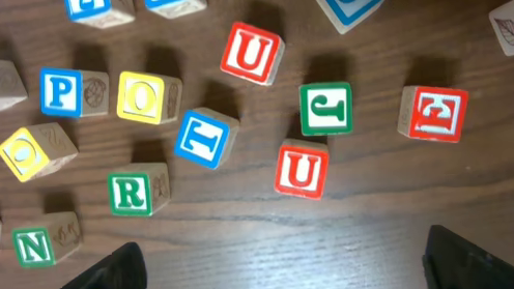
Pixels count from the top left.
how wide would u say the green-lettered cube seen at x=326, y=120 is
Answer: 3.0 cm.
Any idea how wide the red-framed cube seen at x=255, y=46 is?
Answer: 3.3 cm.
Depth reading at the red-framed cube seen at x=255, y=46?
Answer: 20.0 cm.
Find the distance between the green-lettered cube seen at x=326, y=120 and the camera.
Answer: 20.1 cm.
